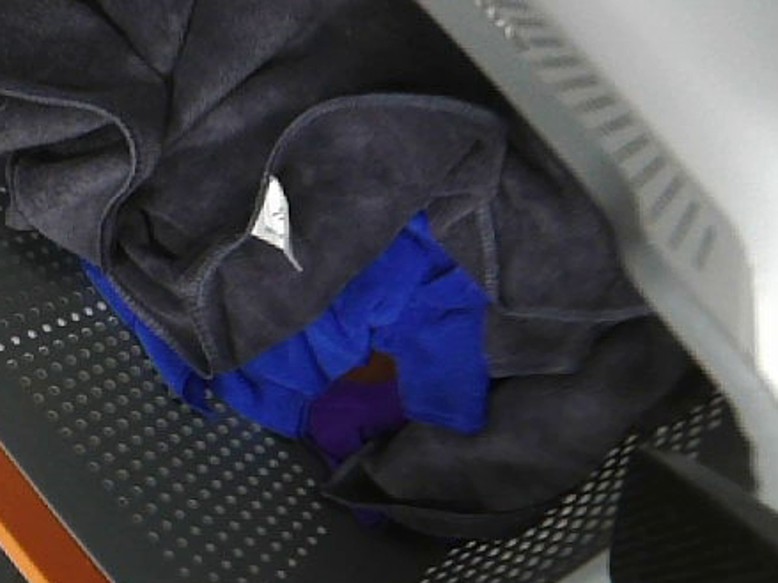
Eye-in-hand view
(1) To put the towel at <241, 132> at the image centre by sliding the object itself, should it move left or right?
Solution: right
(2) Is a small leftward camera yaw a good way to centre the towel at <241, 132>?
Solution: yes
